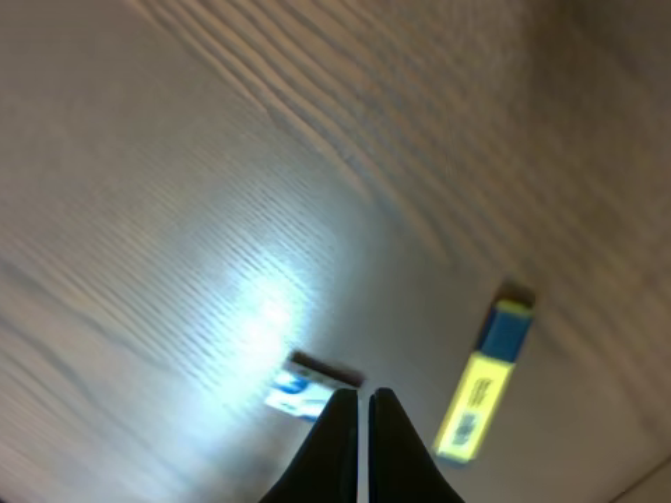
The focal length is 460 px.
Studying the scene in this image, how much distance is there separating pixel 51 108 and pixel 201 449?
25.2 centimetres

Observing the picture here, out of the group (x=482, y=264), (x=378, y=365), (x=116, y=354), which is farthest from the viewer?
(x=116, y=354)

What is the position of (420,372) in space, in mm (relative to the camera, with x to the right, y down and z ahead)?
(56, 79, 294)

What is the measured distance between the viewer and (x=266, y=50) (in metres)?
0.26

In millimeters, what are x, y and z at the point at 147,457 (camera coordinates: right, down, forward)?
(-141, 155, 347)

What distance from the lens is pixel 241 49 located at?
0.26 m

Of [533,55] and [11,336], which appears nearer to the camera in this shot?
[533,55]

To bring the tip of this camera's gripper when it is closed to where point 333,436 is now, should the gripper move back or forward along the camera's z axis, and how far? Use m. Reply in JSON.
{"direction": "back", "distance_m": 0.024}

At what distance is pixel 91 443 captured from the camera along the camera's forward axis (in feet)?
1.16

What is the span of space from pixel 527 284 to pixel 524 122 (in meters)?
0.10

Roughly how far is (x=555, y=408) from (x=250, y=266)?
0.712 ft

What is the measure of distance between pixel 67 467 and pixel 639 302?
426 mm

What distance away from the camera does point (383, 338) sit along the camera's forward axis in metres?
0.29

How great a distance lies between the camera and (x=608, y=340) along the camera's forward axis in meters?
0.27

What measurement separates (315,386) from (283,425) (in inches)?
2.07

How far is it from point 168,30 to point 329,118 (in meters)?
0.11

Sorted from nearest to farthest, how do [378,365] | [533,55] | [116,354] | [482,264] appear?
[533,55] < [482,264] < [378,365] < [116,354]

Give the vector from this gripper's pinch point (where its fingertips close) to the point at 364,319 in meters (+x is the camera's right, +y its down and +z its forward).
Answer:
(0.014, 0.010, 0.196)

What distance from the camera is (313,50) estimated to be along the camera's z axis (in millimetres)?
255

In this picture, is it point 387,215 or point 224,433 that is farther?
point 224,433

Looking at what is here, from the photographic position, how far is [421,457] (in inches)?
2.52

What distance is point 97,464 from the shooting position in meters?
0.36

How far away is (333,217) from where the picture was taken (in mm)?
277

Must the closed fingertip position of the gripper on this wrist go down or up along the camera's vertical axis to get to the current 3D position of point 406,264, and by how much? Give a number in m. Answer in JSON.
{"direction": "up", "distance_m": 0.026}

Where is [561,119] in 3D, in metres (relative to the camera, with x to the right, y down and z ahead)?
(0.124, -0.073, 0.242)

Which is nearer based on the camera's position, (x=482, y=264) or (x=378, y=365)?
(x=482, y=264)

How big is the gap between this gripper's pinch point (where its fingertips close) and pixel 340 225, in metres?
0.19
